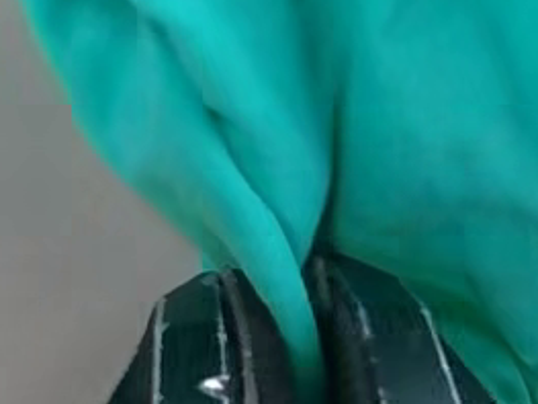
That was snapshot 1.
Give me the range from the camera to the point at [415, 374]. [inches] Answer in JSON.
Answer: {"estimate_in": 2.8}
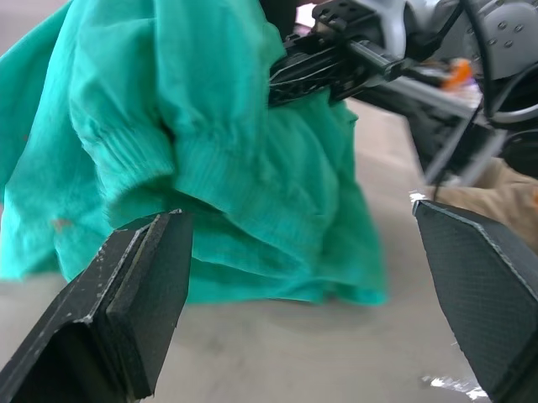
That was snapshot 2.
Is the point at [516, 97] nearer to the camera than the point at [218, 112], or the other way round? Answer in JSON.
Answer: {"estimate": "point at [218, 112]"}
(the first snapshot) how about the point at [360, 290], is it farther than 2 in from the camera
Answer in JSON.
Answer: {"estimate": true}
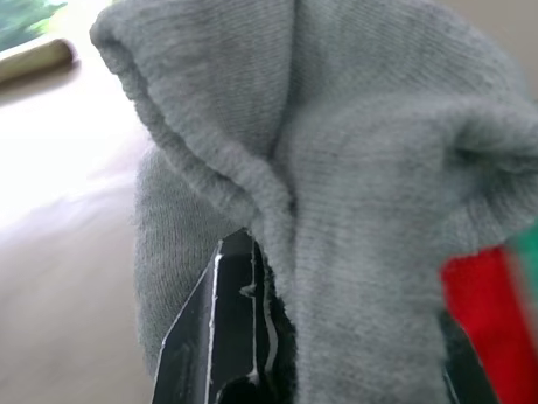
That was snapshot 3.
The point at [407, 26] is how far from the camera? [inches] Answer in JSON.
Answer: {"estimate_in": 2.7}
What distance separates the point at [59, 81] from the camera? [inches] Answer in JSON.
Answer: {"estimate_in": 20.8}
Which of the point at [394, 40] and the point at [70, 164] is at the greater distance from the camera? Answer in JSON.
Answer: {"estimate": "point at [70, 164]"}
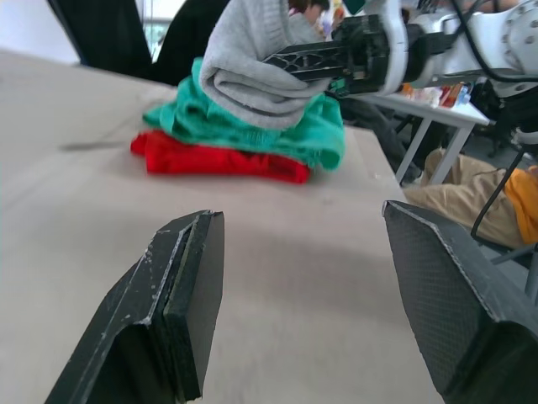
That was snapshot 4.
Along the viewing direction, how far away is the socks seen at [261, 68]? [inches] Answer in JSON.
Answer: {"estimate_in": 8.9}
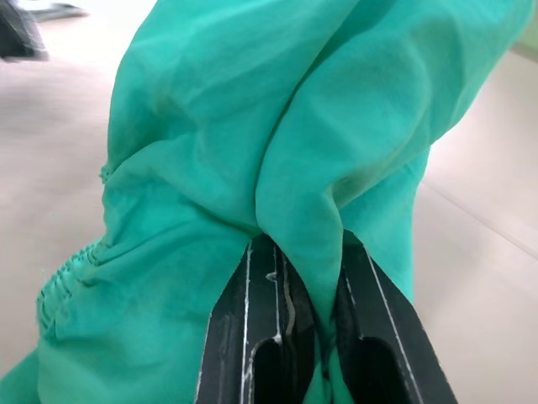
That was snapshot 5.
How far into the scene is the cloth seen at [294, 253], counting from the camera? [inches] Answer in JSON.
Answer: {"estimate_in": 2.7}
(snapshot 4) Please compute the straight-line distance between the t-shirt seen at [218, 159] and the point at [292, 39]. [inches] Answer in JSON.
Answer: {"estimate_in": 5.6}
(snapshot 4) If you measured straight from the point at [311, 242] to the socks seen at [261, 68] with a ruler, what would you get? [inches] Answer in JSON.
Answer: {"estimate_in": 5.8}
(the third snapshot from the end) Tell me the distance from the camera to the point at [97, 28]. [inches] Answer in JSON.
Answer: {"estimate_in": 2.5}
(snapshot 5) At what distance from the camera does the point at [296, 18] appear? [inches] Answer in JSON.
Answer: {"estimate_in": 2.9}
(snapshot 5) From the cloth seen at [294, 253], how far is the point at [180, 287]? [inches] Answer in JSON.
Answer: {"estimate_in": 2.0}
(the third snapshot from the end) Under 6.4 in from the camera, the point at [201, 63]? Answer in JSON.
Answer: {"estimate": true}
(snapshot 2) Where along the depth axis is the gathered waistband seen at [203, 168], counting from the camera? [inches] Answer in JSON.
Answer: {"estimate_in": 4.9}
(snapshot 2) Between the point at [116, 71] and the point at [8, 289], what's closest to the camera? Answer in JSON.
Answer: {"estimate": "point at [116, 71]"}
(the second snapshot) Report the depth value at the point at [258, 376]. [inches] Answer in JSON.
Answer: {"estimate_in": 6.6}
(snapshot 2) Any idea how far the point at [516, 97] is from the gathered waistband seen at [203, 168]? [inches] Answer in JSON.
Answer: {"estimate_in": 8.9}
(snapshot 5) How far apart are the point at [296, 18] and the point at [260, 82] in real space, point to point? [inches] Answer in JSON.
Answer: {"estimate_in": 0.6}
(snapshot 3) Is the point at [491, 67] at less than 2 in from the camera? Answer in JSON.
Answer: {"estimate": false}
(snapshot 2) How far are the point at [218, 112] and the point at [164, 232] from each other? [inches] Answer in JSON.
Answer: {"estimate_in": 2.5}
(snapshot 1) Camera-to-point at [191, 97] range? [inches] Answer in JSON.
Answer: {"estimate_in": 3.3}
